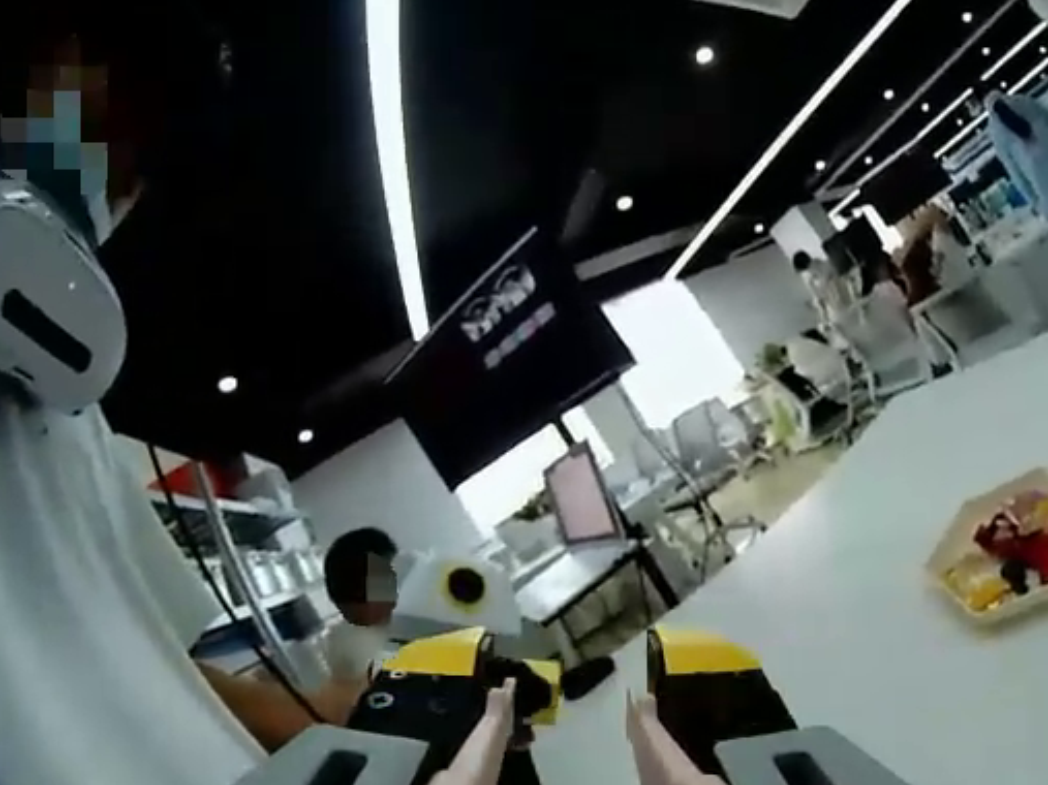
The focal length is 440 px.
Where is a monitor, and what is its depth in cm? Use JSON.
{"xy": [575, 488], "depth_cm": 103.0}
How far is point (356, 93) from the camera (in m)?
1.49
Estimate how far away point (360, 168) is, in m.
1.97
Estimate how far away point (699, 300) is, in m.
5.80
